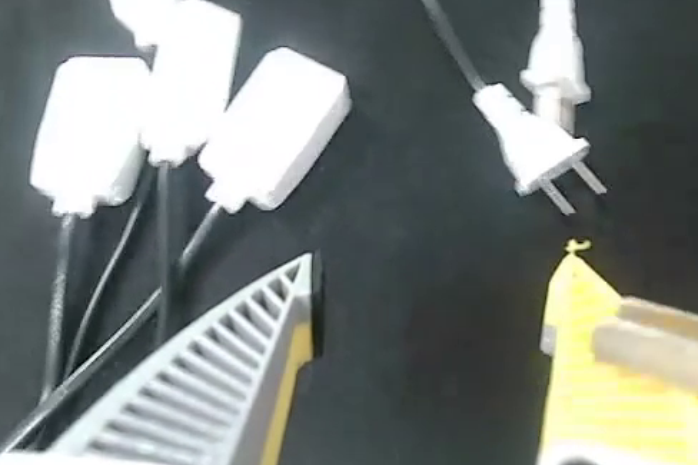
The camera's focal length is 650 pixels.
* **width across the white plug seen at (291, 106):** 3.5 centimetres
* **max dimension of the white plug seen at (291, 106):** 5.8 centimetres
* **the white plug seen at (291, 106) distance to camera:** 21.9 centimetres
